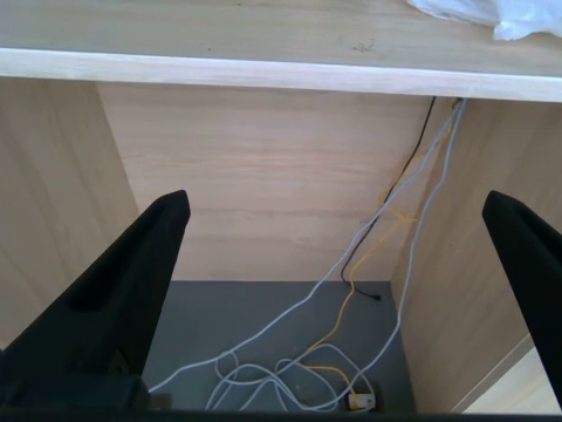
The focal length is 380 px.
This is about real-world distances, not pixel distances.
| distance between the point at (204, 206) and the point at (175, 36) | 0.745 m. |
| the point at (198, 397) depth (from camera) | 1.007 m. |
| the point at (204, 206) depth value | 1.009 m. |
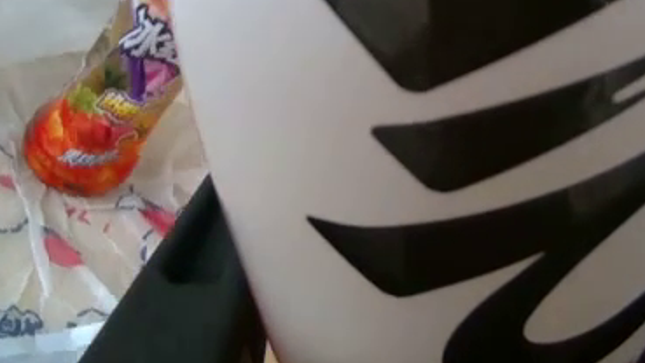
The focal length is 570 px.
| distance between the point at (161, 34) and the point at (215, 231) | 0.241 m. |
| the point at (215, 231) depth (from camera) | 0.095 m. |
| the point at (525, 16) depth value | 0.046 m. |
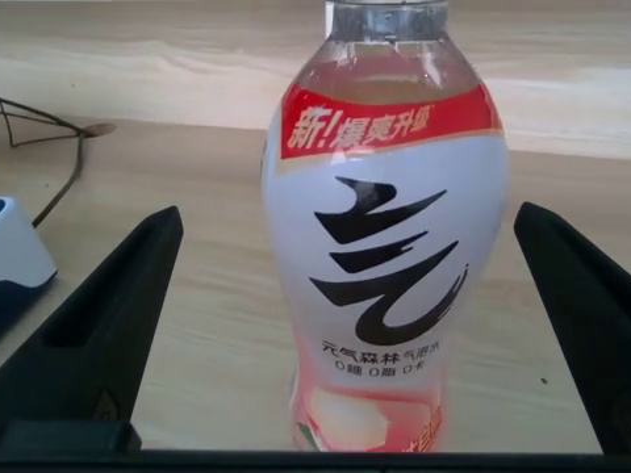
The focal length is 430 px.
| distance between the point at (140, 342) and the point at (183, 147) | 0.438 m. |
| the point at (279, 187) depth (from camera) | 0.096 m. |
| the point at (396, 68) depth value | 0.087 m. |
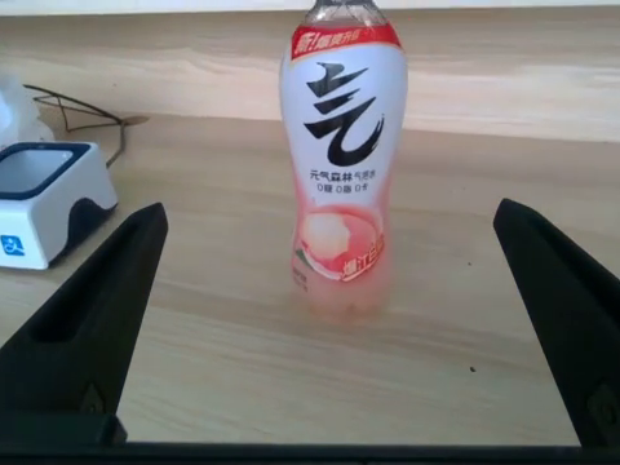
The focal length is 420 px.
| distance between the point at (514, 322) and the point at (612, 209) | 0.186 m. |
| the point at (514, 322) depth (from camera) | 0.272 m. |
| the point at (280, 425) depth value | 0.221 m. |
